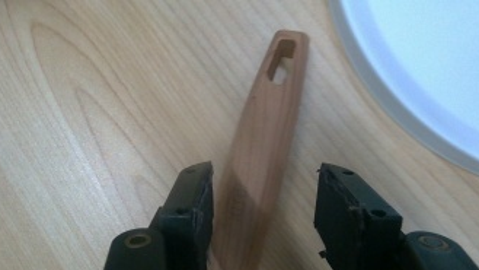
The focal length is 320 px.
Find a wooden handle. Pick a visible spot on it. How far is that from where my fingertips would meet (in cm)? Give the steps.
Where the fingertips would meet: at (259, 193), depth: about 11.2 cm
Wooden handle: at (251, 184), depth: about 11.8 cm
Forward = object depth - fingertip depth = 11.8 - 11.2 = 0.6 cm
Right of the fingertips: about -0.2 cm
Down from the fingertips: about -0.3 cm
Straight-line distance = sqrt(forward^2 + right^2 + down^2) = sqrt(0.6^2 + (-0.2)^2 + (-0.3)^2) = 0.7 cm
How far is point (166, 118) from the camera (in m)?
0.143
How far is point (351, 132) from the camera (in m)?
0.143
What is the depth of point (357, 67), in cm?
14.4
